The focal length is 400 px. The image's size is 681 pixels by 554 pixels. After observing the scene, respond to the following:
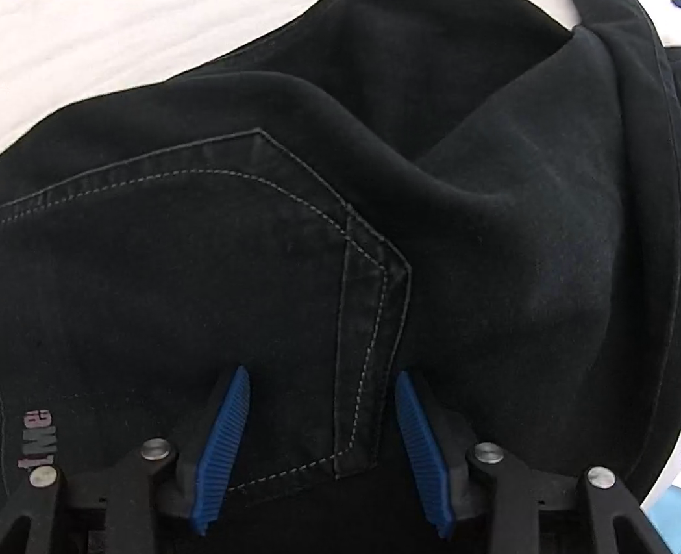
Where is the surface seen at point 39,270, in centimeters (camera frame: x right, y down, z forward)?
(-10.6, -0.2, 11.3)

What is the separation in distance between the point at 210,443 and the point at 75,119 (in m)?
0.126

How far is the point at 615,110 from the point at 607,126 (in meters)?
0.016

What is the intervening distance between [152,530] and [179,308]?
0.075m

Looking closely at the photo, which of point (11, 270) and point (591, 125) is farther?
point (591, 125)

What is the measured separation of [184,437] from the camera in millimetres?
84

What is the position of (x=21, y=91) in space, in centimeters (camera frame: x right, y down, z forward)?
(-19.6, -11.5, 17.2)

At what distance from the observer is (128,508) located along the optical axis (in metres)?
0.059

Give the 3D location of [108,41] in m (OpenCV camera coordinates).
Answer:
(-0.141, -0.146, 0.187)

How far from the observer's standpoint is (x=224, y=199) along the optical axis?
124 millimetres

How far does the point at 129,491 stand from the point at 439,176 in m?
0.124

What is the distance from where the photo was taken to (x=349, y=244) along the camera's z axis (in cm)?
12.6

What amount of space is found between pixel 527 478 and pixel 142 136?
0.498 ft

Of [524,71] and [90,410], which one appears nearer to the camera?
[90,410]

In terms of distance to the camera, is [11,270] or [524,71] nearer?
[11,270]

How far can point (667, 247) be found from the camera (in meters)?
0.126

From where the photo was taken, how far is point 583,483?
6.8cm

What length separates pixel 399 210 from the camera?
12.2 cm

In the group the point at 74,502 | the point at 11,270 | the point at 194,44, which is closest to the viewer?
the point at 74,502

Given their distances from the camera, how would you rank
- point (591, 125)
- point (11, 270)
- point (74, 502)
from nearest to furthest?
1. point (74, 502)
2. point (11, 270)
3. point (591, 125)

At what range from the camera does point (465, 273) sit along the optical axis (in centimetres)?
11.6

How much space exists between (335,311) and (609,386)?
12.3cm

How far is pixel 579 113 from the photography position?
13.9 cm
